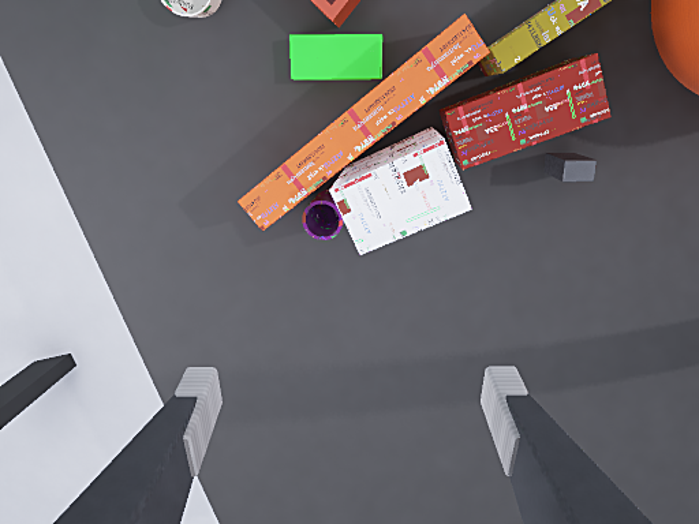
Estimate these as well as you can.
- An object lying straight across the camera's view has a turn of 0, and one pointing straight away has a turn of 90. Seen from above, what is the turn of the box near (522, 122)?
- Roughly 21°
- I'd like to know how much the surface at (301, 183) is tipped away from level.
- Roughly 0°
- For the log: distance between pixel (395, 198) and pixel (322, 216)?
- Roughly 0.173 m
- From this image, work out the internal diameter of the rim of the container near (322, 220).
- Roughly 0.035 m
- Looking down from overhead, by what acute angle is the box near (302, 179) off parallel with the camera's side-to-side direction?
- Roughly 38°
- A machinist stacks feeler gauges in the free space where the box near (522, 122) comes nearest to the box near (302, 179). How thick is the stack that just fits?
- Roughly 0.019 m
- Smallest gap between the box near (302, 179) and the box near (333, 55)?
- Roughly 0.006 m
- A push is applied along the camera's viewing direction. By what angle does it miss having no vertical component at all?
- Roughly 70°
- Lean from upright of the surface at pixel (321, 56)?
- Roughly 90°
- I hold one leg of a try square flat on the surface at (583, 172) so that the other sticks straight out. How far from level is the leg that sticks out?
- Roughly 90°
